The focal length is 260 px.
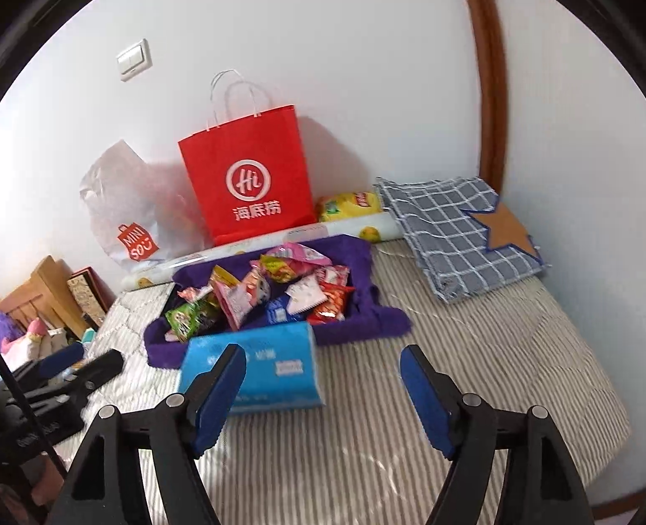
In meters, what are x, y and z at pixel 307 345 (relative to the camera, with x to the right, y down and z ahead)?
(-0.016, 0.085, 0.255)

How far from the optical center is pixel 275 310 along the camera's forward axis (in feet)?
1.165

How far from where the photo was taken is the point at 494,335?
0.280 m

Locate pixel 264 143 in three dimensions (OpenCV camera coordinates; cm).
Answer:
(-10.3, -21.1, 41.4)

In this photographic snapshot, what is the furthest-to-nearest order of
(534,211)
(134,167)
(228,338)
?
(534,211)
(134,167)
(228,338)

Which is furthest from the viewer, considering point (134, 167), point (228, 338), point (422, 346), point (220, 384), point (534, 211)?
point (534, 211)

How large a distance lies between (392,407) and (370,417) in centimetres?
2.6

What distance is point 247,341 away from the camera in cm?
26.5

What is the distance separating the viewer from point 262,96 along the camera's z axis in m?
0.448

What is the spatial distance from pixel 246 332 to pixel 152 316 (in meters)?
0.282

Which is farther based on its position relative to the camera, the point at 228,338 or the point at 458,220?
the point at 458,220

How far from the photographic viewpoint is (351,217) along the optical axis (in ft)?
1.656

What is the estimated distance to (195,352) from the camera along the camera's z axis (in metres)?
0.260

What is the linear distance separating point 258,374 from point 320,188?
466mm

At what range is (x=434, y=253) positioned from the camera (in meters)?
0.370

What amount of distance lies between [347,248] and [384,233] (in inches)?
3.44

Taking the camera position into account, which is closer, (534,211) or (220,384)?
(220,384)

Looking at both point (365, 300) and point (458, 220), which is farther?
point (458, 220)

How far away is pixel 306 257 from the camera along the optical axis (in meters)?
0.401

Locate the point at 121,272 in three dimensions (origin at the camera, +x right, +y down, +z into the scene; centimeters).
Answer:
(-66.3, 2.1, 65.9)

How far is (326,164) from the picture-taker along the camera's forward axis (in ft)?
1.840

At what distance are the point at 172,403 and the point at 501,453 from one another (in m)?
0.289

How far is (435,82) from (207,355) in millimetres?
675
